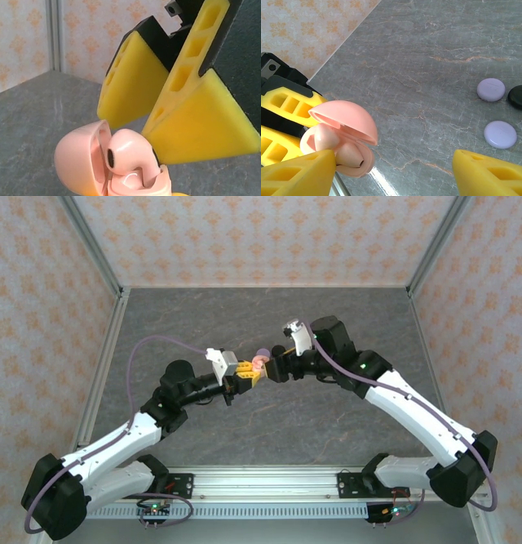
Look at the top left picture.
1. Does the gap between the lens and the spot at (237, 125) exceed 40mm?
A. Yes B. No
A.
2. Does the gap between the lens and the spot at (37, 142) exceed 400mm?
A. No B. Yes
B.
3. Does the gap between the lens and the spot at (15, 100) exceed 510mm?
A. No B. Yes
B.
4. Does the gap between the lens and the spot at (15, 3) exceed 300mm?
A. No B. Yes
B.
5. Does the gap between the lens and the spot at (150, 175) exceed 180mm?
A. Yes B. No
B.
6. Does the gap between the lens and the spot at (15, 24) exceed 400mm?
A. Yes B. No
A.
